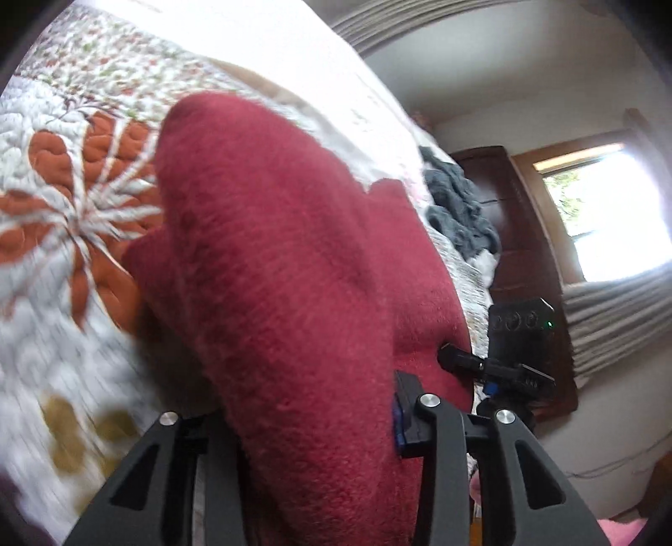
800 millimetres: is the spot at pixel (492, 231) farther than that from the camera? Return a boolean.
true

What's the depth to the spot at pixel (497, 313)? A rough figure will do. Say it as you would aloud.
two hundred seventy-one millimetres

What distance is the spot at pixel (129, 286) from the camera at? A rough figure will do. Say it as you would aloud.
one hundred four millimetres

